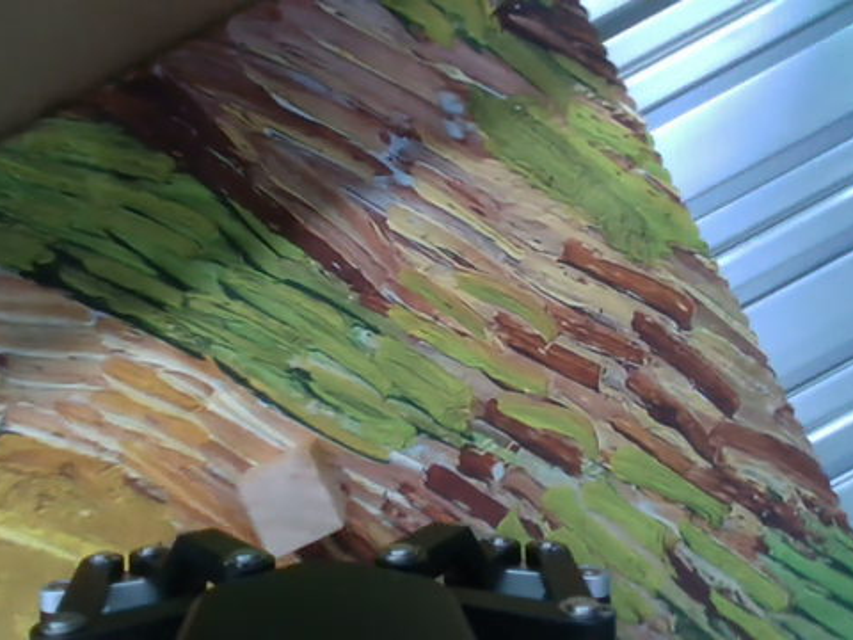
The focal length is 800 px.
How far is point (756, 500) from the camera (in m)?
0.320
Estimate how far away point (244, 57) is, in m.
0.318
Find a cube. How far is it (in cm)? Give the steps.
Location: (290, 495)
Edges: (276, 457), (317, 539)
Span in pixels = sqrt((317 - 276)**2 + (539 - 457)**2) = 92 px
True span ~ 3.3 cm
Depth = focal length * true span / span in pixels = 800 * 3.3 / 92 = 28.7 cm
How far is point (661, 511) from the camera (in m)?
0.320
